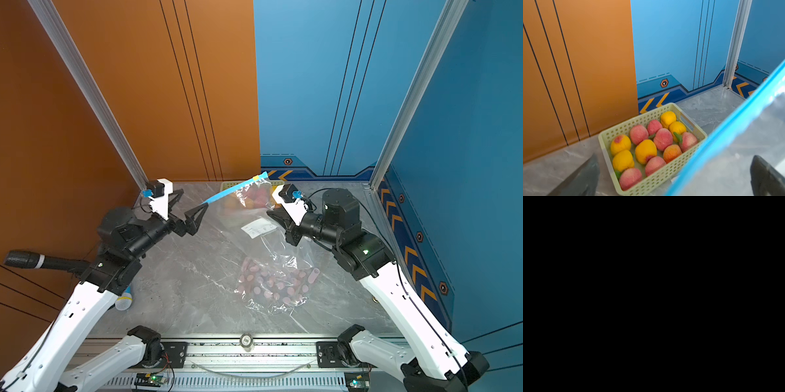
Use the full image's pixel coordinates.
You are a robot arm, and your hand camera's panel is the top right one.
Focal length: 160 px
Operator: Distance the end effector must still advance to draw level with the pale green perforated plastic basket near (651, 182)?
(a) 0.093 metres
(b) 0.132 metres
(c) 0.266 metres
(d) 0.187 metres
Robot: (d)
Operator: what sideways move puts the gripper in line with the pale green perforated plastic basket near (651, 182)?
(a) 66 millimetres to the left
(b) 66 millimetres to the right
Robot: (a)
